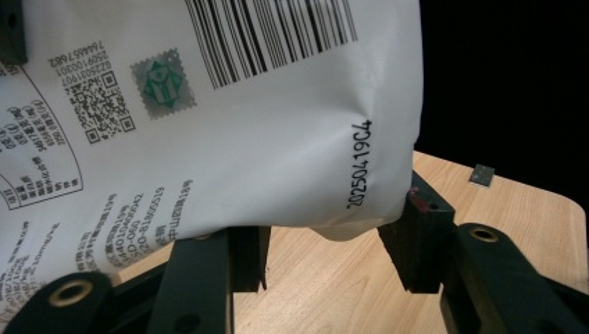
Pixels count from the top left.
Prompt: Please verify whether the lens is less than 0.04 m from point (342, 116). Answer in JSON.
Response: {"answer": false}

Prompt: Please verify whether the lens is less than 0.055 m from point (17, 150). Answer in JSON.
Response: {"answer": false}

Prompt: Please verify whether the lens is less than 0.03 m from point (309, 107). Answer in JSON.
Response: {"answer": false}

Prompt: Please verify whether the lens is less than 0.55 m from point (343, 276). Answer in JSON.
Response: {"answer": true}

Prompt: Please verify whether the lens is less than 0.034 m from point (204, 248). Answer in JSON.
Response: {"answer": false}

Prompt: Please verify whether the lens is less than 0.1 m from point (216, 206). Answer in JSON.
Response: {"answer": true}

